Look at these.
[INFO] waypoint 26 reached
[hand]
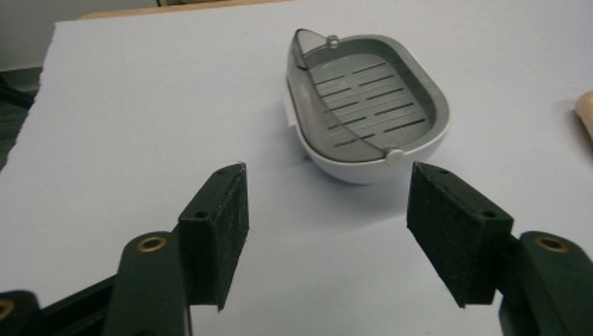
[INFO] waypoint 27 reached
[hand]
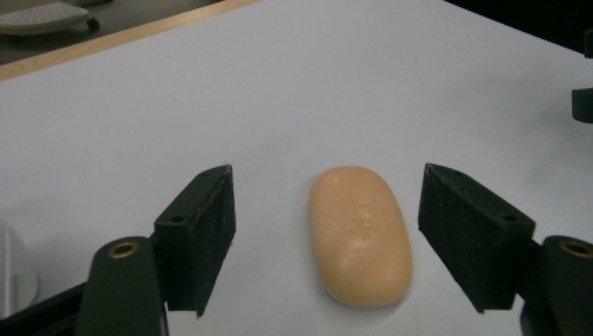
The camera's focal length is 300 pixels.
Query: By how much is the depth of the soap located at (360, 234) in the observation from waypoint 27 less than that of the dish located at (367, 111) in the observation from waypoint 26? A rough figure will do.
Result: 0.03 metres.
